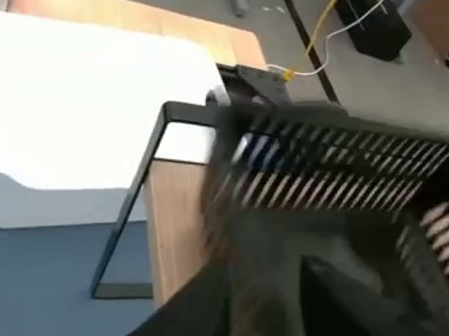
**What's the distance to the basket located at (397, 219) from the camera position in centimetres? Reply in plain English.**
From the viewpoint of this photo, the basket located at (397, 219) is 23.1 cm away.

**Is the basket located at (397, 219) rightward of where the gripper currently is? Reply YES or NO.**
YES

